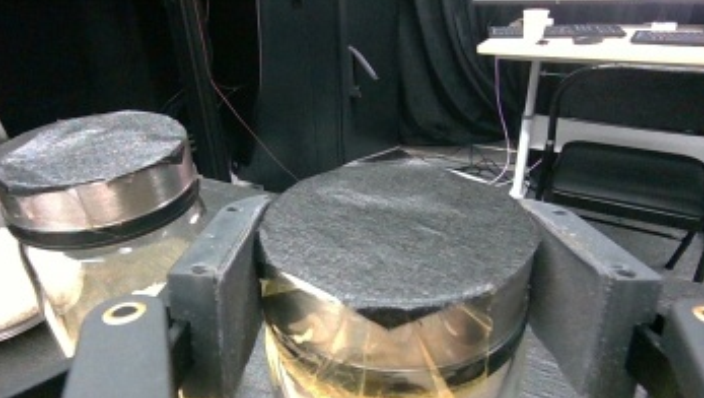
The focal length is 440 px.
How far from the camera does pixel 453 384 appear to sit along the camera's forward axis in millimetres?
62

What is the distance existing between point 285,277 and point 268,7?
169.5 centimetres

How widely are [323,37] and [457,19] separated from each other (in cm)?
76.1

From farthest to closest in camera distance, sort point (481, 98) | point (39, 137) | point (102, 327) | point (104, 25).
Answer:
point (481, 98)
point (104, 25)
point (39, 137)
point (102, 327)

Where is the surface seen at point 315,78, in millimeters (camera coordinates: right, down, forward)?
(-136, -451, 1647)

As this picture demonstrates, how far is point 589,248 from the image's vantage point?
73mm

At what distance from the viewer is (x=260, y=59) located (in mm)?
1683

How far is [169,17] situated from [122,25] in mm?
141

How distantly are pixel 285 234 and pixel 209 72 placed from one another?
1.583 m

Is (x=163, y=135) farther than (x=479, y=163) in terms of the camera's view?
No

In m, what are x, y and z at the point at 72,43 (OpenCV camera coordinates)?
(-0.779, -0.432, 1.218)

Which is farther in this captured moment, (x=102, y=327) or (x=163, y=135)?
(x=163, y=135)

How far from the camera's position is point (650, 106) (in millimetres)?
1030

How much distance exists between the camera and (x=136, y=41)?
1412 millimetres

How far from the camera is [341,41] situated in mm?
1550

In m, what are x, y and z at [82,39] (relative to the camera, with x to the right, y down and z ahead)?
(-0.764, -0.452, 1.240)

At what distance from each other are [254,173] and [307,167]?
257 millimetres

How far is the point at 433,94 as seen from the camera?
87.61 inches

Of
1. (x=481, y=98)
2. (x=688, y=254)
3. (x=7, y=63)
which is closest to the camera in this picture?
(x=7, y=63)

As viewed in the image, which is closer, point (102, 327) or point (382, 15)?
point (102, 327)

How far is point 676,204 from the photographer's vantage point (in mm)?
1115

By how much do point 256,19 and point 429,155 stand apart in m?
1.169

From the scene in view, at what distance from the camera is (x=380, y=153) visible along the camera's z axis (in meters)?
2.139
